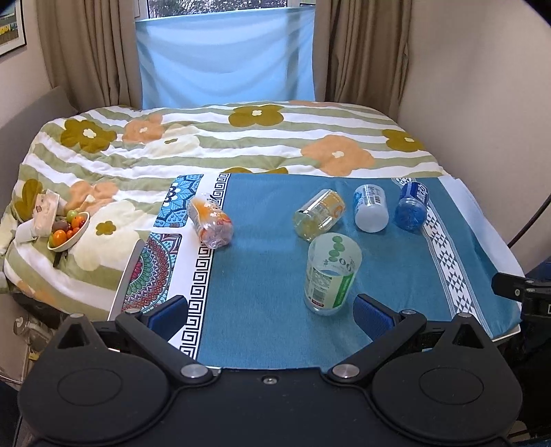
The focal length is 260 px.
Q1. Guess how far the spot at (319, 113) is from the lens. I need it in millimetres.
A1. Close to 1186 millimetres.

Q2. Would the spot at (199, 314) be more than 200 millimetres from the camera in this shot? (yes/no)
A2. yes

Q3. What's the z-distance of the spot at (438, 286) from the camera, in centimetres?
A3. Maybe 37.4 centimetres.

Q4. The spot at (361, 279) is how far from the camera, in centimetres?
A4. Roughly 39.1 centimetres.

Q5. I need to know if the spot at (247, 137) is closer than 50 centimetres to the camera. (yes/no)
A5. no

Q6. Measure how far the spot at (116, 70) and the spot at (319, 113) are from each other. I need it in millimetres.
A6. Looks like 1273 millimetres.

